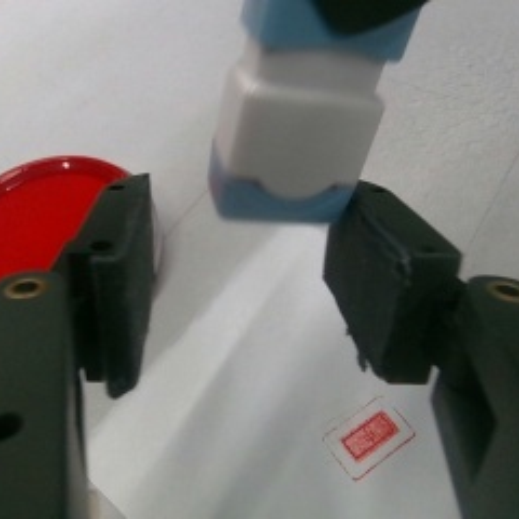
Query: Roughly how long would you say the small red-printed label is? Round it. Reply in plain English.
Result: The longest measurement of the small red-printed label is around 2 cm.
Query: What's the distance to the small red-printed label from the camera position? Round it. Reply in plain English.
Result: Looking through the camera, the small red-printed label is about 13 cm away.
